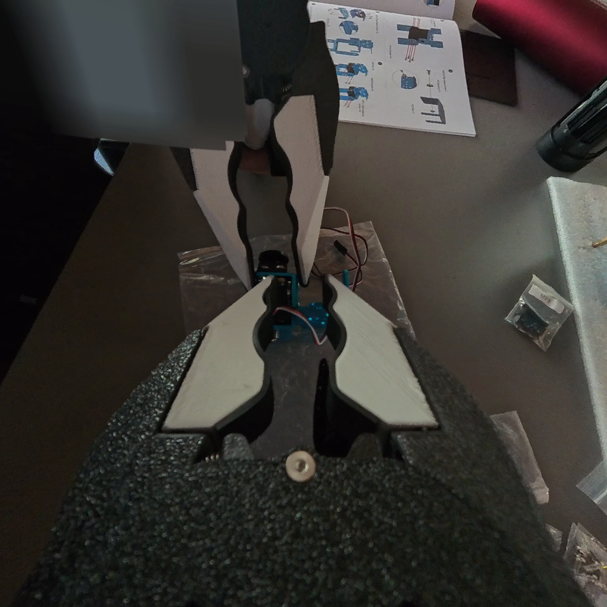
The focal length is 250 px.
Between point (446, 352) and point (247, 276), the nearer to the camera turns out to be point (247, 276).
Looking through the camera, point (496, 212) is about 25.8 centimetres away.
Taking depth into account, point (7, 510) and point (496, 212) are 44.4 centimetres apart.
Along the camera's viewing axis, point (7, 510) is 15.3 centimetres out.
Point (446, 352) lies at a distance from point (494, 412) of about 5.4 centimetres.
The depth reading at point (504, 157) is 28.3 centimetres.
